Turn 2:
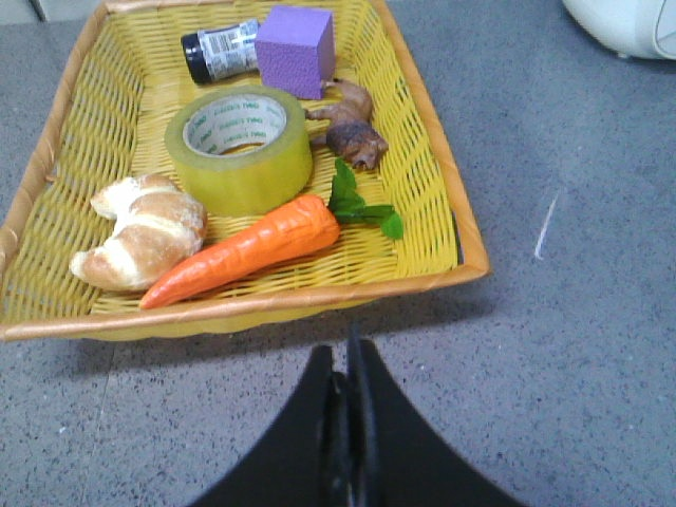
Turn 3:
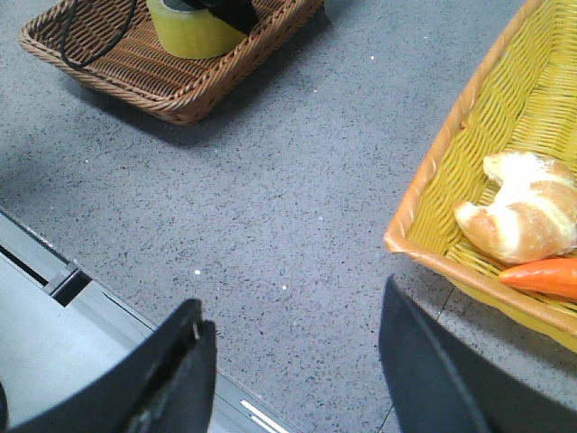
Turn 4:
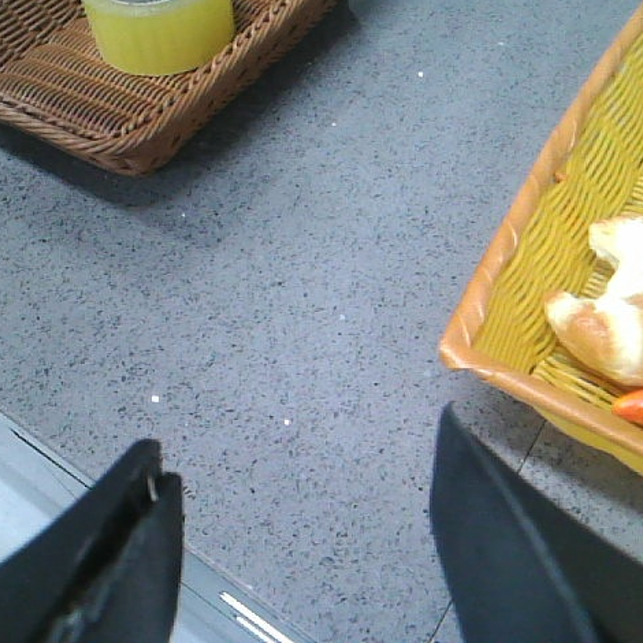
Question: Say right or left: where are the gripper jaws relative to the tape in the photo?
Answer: right

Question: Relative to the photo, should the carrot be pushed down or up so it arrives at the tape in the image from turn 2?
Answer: up

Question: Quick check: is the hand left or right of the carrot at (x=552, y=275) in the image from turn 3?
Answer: left

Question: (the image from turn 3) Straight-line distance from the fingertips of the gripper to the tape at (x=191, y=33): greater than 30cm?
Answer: yes

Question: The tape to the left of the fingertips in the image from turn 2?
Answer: yes

